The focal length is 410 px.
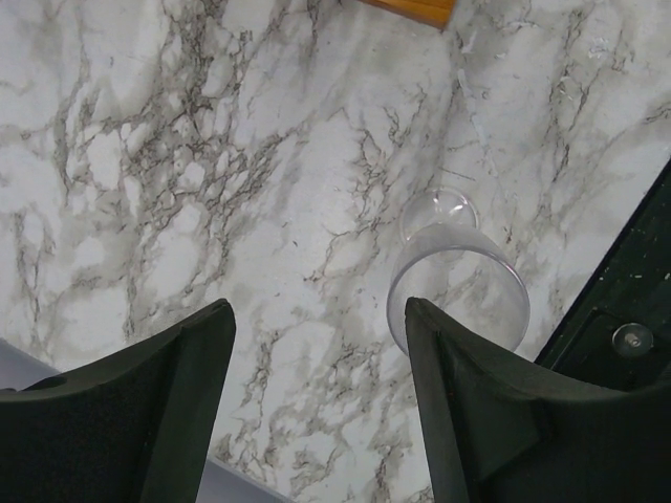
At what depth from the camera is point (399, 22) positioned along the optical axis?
1.070 ft

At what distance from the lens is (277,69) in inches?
13.94

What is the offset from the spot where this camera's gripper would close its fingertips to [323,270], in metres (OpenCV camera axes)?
(-0.008, -0.005, 0.238)

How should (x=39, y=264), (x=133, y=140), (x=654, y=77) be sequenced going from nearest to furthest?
(x=654, y=77) → (x=133, y=140) → (x=39, y=264)

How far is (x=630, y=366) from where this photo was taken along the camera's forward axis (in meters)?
0.35

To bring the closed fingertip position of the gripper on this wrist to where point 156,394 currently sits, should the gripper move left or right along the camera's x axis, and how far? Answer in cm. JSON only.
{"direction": "left", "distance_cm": 3.1}

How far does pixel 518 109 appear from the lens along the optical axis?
0.32 meters

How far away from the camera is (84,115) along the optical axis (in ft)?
1.32

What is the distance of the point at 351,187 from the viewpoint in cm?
36.4

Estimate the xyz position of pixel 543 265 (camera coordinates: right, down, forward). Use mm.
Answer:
(173, 7, 346)

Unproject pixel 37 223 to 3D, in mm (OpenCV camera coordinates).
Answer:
(-329, -36, 442)

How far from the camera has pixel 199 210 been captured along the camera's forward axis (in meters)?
0.40

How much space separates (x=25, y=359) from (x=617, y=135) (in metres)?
0.66

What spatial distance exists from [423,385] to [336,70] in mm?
296

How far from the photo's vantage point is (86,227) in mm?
430

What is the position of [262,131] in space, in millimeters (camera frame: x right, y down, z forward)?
(-69, -113, 369)

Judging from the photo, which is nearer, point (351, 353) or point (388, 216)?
point (388, 216)

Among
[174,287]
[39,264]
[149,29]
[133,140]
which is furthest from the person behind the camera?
[39,264]

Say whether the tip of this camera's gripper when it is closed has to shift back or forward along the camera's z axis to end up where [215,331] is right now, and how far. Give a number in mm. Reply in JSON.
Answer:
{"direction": "back", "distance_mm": 24}

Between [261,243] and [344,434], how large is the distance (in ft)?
0.70

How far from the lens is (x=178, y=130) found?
38.5 centimetres

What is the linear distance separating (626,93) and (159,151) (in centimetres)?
39.9

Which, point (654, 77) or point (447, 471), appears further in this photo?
point (654, 77)

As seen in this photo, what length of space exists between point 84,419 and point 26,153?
48.3cm

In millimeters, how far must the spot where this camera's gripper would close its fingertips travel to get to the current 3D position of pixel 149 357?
69

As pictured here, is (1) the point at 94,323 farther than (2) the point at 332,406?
Yes

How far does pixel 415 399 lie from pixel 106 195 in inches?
14.66
